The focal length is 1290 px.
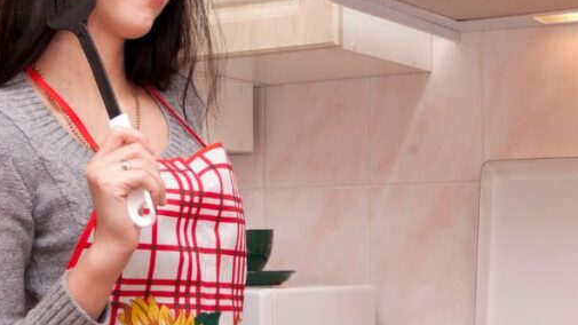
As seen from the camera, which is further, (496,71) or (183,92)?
(496,71)

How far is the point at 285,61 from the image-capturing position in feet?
6.24

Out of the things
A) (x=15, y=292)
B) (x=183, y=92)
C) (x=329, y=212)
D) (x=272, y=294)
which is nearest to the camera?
(x=15, y=292)

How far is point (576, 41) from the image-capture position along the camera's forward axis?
6.23 ft

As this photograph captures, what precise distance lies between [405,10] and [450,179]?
332 mm

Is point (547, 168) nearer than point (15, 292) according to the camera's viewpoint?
No

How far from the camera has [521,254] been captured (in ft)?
6.14

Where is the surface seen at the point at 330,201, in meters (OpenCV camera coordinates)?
(0.07, 0.07, 2.12)

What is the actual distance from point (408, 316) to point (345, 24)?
516 mm

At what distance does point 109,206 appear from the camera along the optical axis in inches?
44.6

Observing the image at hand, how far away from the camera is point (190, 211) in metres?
1.28

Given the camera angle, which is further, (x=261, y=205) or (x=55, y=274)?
(x=261, y=205)

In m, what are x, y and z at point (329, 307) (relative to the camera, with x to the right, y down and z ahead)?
(0.06, 0.22, 1.91)

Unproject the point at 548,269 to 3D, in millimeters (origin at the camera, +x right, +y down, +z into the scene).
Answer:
(375, 154, 1847)

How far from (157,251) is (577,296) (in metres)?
0.79

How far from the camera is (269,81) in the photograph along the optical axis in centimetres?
213

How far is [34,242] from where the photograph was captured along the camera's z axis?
1244 millimetres

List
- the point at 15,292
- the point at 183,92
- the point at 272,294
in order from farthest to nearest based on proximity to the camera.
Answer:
the point at 272,294
the point at 183,92
the point at 15,292

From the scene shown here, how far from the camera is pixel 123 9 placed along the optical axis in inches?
51.3

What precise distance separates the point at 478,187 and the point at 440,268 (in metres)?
0.14

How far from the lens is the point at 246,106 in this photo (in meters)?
2.15

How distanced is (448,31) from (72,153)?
0.82 m

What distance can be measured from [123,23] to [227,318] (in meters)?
0.32
